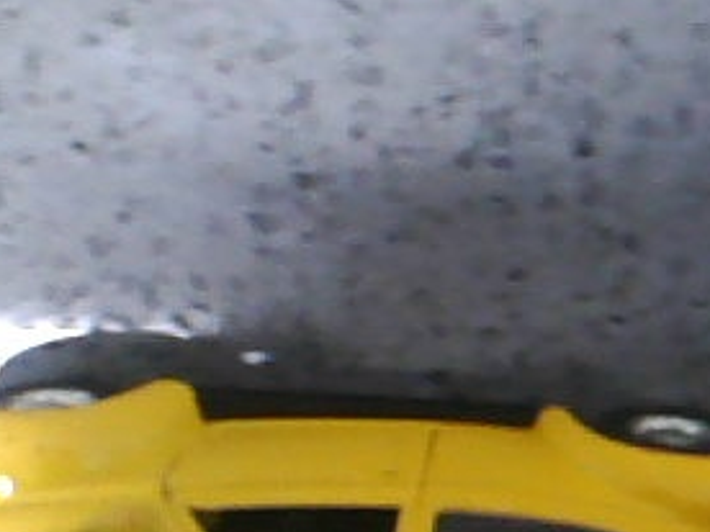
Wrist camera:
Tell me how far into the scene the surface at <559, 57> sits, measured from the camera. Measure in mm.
140
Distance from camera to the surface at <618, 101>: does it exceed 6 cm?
yep
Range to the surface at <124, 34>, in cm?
14.5
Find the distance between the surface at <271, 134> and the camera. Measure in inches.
5.7
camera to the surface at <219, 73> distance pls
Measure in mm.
144
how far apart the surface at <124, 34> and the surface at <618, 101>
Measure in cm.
5.6
